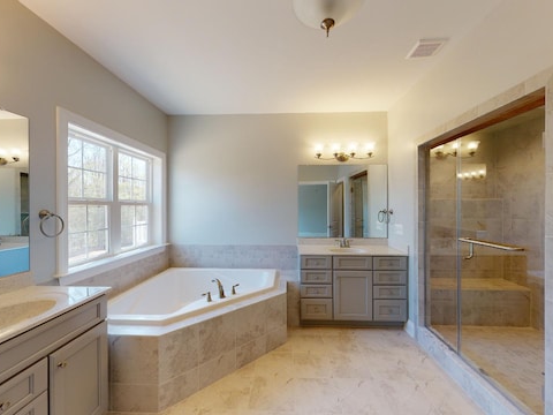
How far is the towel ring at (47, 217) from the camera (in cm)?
182.7
